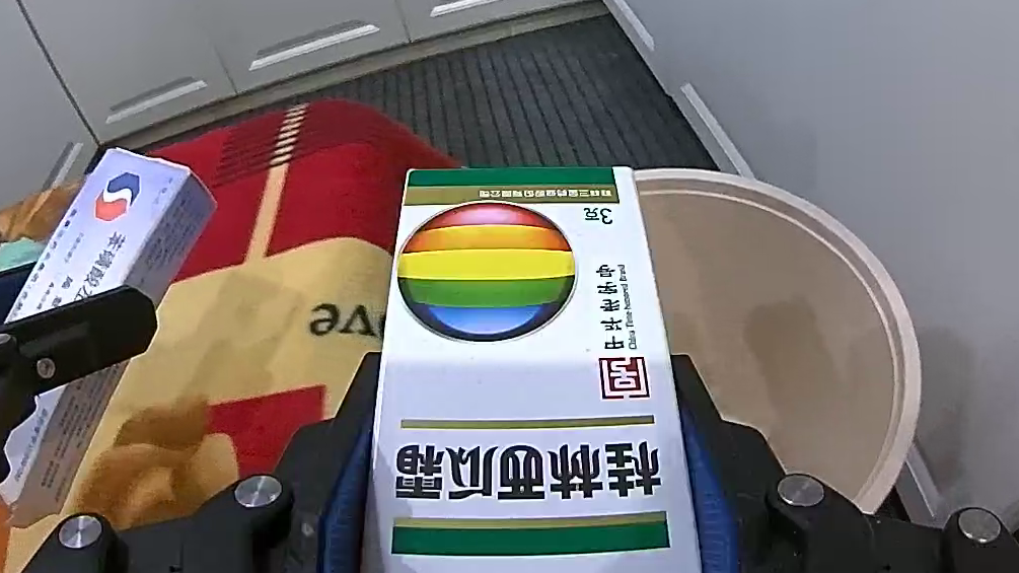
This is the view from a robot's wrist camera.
I want to know how far the rainbow ball is from the camera. I need it in cm. Maybe 11.8 centimetres.
Do you know how wide the rainbow ball is (cm)? It's about 3.4 centimetres across.
